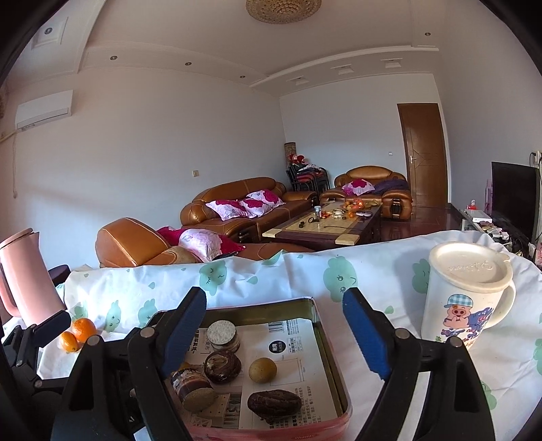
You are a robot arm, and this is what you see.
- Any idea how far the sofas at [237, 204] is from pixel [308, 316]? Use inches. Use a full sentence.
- The direct distance between the sofas at [237, 204] and pixel [308, 316] works out to 97.3 inches.
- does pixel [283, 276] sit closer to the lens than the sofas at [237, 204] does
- Yes.
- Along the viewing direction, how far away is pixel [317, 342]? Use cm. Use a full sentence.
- Looking through the camera, pixel [317, 342] is about 20.3 centimeters away.
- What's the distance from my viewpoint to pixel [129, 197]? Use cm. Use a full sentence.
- Pixel [129, 197] sits 197.5 centimeters from the camera.
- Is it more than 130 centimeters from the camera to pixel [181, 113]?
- Yes.
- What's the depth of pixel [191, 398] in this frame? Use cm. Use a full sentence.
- From where the picture was taken, pixel [191, 398] is about 12.3 centimeters away.
